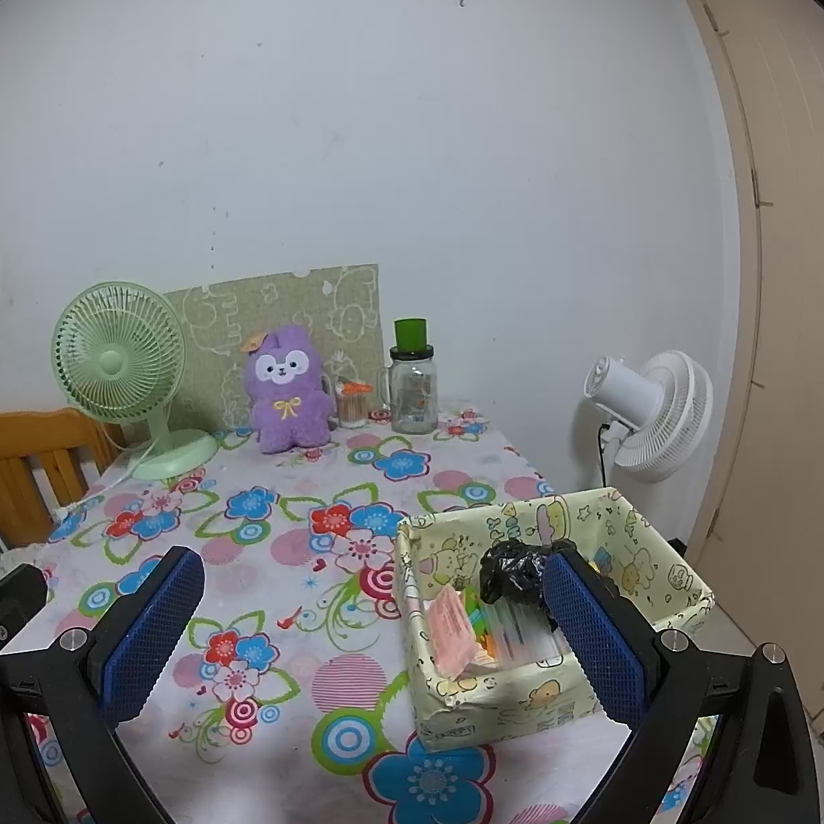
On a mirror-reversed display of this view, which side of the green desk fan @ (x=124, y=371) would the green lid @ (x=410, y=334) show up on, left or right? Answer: left
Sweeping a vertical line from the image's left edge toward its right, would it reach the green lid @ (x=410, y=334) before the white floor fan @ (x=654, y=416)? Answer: yes
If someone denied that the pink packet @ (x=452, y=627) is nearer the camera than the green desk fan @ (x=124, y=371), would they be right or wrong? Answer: wrong
